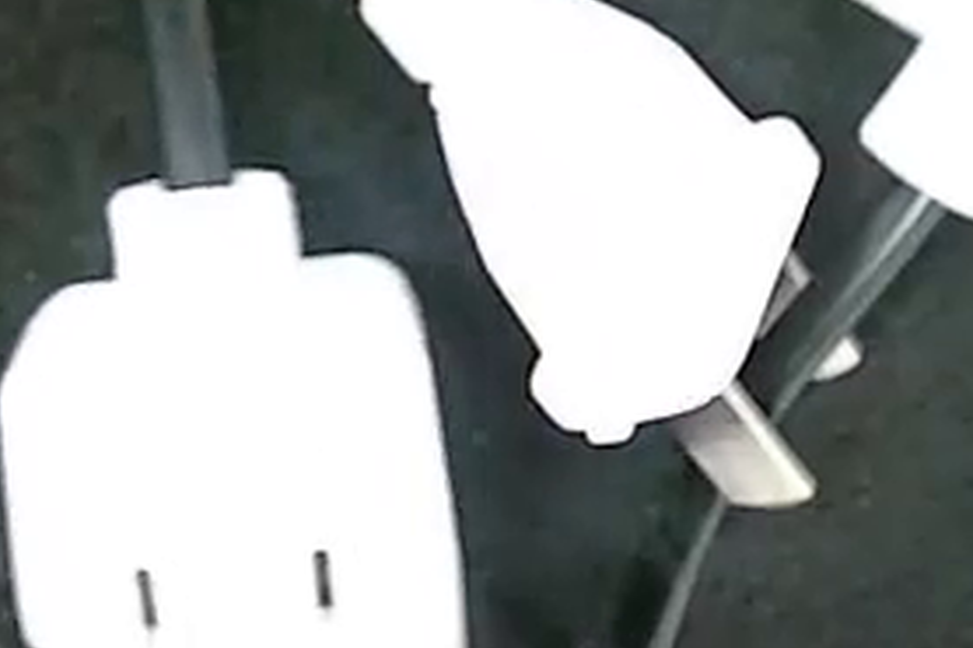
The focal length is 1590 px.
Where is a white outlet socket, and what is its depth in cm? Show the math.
Pixel: (232, 628)
Edge pixels: (15, 589), (457, 545)
Apparent span = √((457 − 15)² + (589 − 545)²) = 444 px
Physical span ≈ 2.9 cm
Distance from the camera = focal length × physical span ÷ apparent span = 1590 × 2.9 ÷ 444 = 10.4 cm
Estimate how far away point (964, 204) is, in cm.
9.9
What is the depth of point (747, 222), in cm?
9.5
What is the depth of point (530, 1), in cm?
9.4
